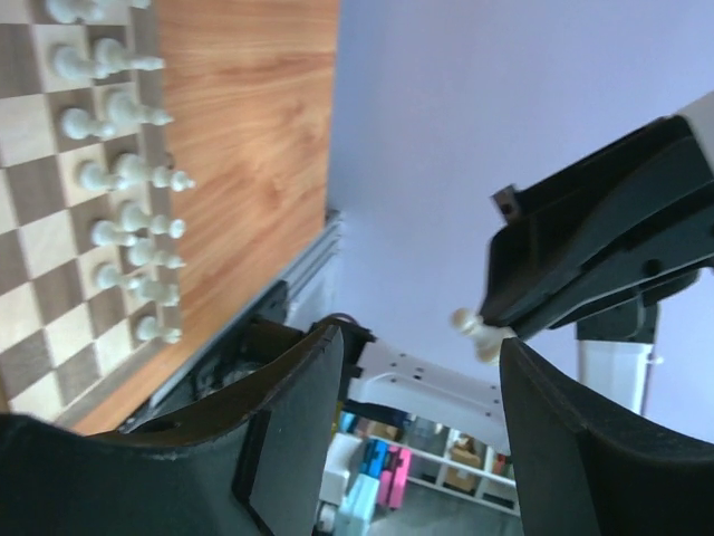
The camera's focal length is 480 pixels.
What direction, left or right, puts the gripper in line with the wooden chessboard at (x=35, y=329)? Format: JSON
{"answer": "left"}
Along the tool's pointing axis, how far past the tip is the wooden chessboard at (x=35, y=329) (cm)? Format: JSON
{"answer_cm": 5.9}
